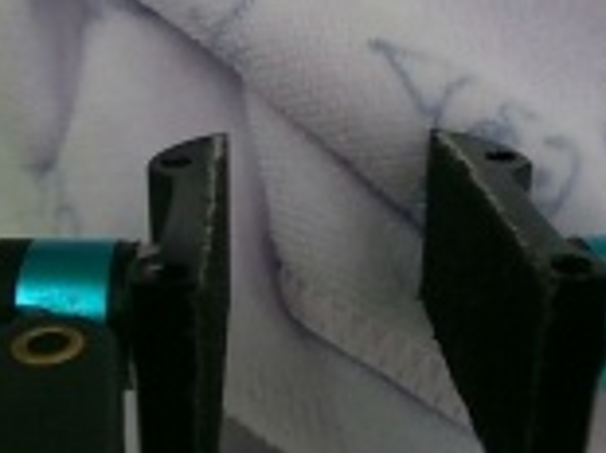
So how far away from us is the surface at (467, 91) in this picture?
Approx. 11.9 centimeters.
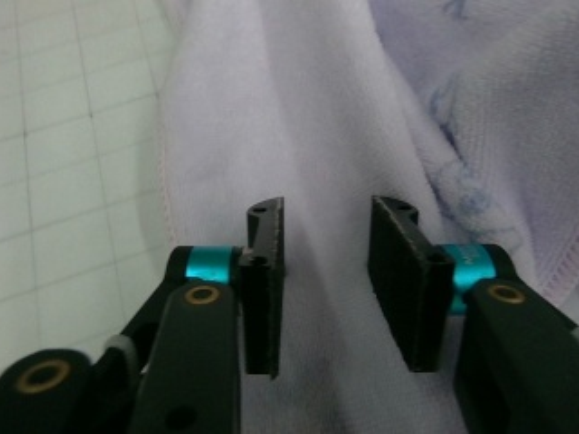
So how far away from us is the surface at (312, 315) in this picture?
Approx. 9.2 centimeters.
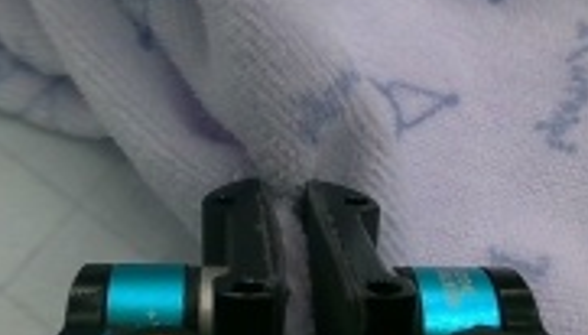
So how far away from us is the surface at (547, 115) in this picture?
Approx. 12.5 centimeters.
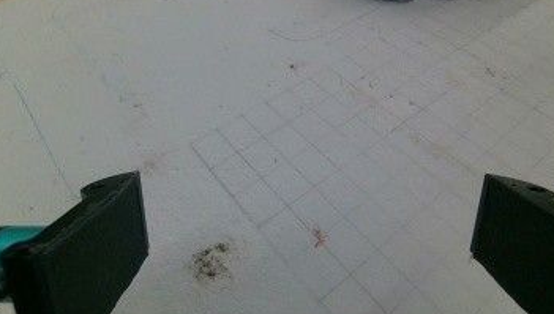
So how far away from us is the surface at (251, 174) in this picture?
Approx. 19.8 centimeters.
